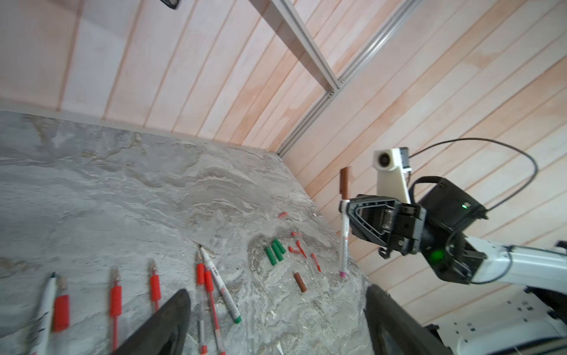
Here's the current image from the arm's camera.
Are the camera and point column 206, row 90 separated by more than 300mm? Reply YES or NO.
YES.
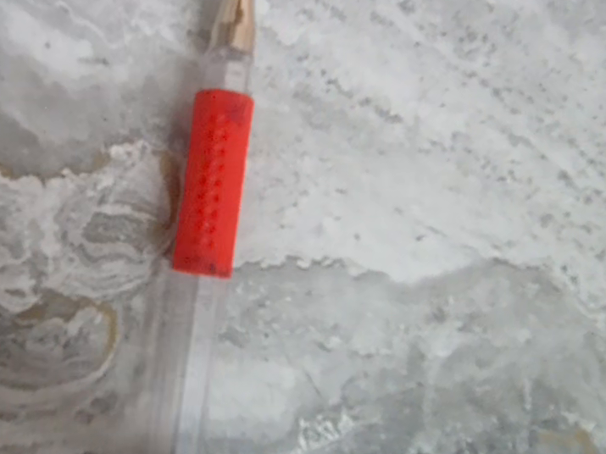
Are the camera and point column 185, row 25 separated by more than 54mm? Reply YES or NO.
YES.
